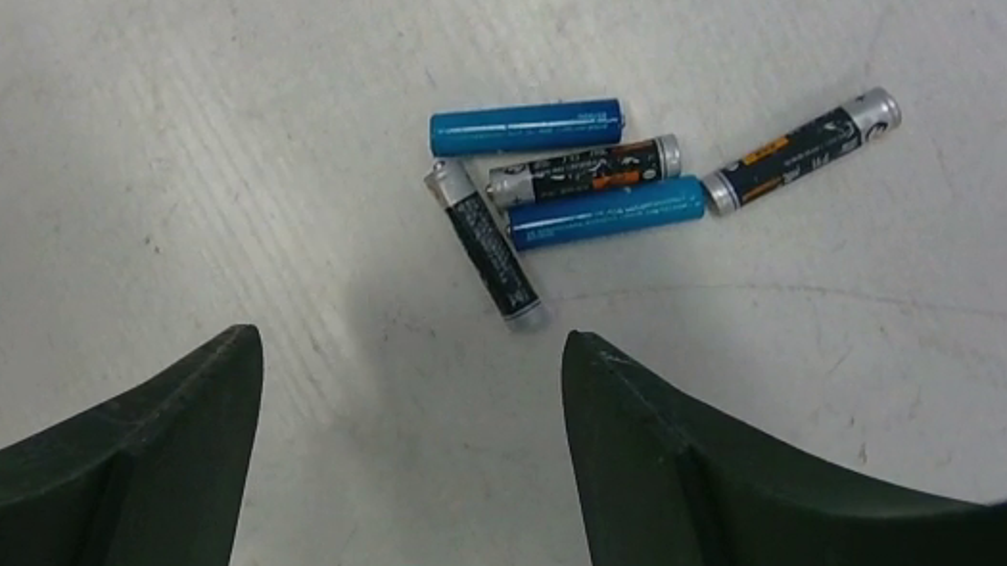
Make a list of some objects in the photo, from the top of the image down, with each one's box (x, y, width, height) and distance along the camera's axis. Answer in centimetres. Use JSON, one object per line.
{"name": "black battery", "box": [704, 88, 198, 127], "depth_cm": 15.9}
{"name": "blue battery", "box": [430, 100, 193, 57], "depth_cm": 16.8}
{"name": "black battery", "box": [487, 134, 196, 75], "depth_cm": 16.7}
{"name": "black battery", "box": [424, 159, 123, 171], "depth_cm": 17.4}
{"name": "blue battery", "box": [508, 177, 198, 74], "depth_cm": 16.5}

